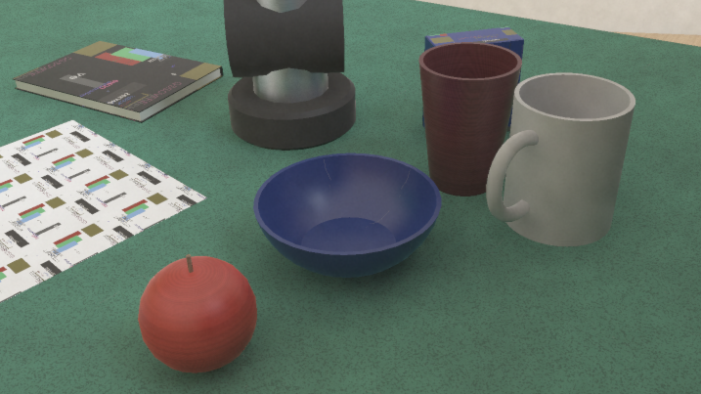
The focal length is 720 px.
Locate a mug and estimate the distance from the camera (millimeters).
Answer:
(562,158), 454 millimeters

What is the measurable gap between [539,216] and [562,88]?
0.307 ft

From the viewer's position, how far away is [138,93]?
694mm

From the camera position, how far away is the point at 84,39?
864 mm

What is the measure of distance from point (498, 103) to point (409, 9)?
461 mm

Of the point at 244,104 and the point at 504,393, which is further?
the point at 244,104

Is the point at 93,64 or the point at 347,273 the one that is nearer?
the point at 347,273

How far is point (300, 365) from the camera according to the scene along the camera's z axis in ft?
1.316

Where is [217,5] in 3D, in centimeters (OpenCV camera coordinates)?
(-18.0, -25.9, 96.3)

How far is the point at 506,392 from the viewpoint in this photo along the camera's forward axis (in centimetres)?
38.2

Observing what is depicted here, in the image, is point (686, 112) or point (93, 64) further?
point (93, 64)

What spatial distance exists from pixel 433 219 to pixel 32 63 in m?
0.570

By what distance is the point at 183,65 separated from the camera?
75.3cm

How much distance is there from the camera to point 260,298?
450 millimetres

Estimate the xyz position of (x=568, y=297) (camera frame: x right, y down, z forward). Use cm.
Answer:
(13.3, 6.2, 44.4)

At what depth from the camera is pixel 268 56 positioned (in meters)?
0.579

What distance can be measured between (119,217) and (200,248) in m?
0.079

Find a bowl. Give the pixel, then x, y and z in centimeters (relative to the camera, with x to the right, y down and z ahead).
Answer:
(347, 212), at (-0.2, 1.1, 51.7)

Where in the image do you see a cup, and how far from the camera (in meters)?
(466, 111), 0.498 meters

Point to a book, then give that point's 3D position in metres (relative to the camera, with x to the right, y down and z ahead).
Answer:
[119, 80], at (-0.235, -0.118, 0.723)

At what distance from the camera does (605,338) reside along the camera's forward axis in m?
0.414
